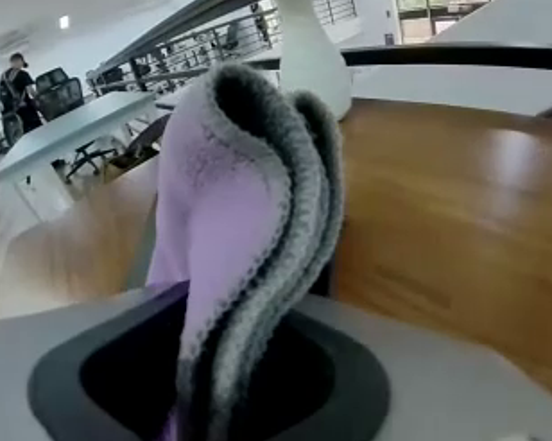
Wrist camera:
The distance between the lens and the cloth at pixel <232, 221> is 0.079 meters.
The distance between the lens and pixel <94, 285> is 0.250 meters.
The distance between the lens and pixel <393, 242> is 0.231 meters.
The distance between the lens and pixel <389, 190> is 0.275 meters.
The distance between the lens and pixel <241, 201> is 0.077 meters.
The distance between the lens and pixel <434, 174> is 0.275 meters.
